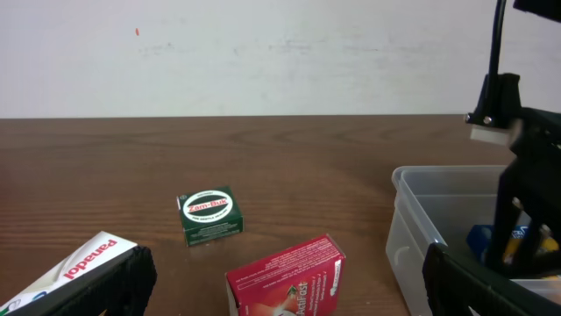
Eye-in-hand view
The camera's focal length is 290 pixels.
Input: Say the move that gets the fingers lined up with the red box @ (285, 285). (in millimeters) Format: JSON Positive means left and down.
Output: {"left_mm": -2, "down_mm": 92}
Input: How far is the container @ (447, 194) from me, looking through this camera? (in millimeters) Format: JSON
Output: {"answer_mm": 285}
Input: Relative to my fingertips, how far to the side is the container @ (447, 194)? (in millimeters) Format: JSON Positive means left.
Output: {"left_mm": -166}
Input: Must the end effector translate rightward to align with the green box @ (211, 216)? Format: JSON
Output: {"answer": false}
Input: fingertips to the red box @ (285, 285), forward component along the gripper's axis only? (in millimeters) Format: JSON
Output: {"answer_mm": 66}
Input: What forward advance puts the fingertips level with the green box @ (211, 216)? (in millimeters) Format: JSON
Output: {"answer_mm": 183}
